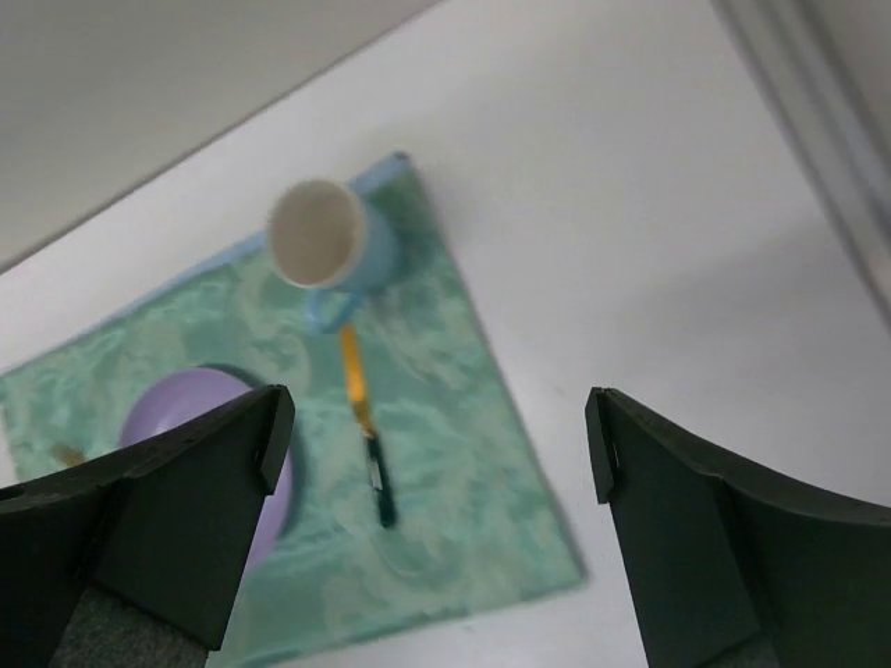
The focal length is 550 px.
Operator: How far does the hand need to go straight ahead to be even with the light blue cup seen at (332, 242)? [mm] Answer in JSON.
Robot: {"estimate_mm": 263}
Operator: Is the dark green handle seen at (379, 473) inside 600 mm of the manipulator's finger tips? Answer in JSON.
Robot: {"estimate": true}
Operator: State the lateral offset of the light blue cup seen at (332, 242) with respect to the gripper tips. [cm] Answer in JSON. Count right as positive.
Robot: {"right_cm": -10.0}
